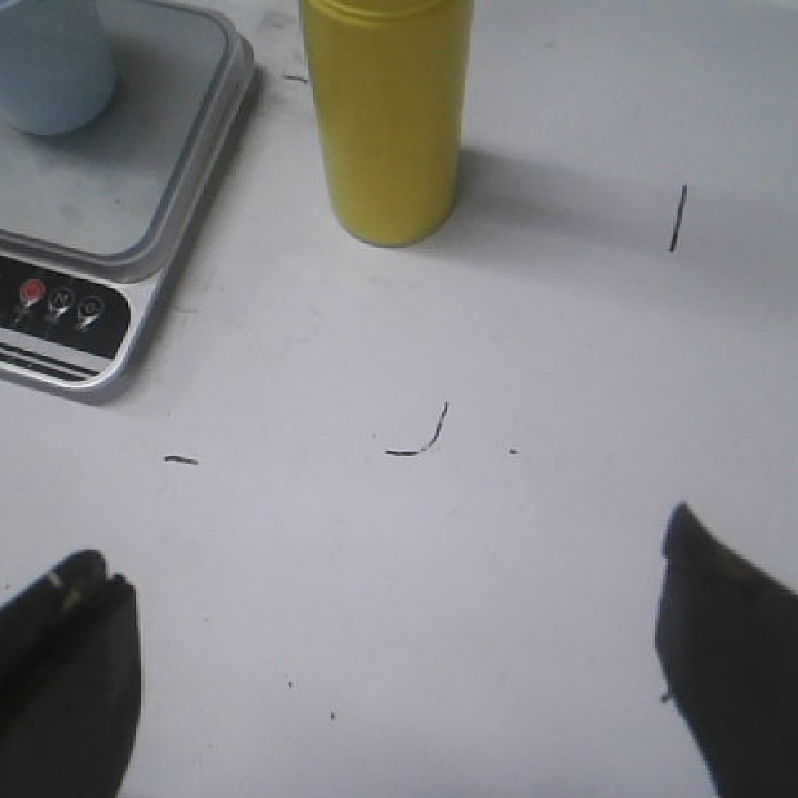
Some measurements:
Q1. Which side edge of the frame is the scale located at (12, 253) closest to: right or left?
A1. left

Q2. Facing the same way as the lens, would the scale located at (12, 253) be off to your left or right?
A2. left

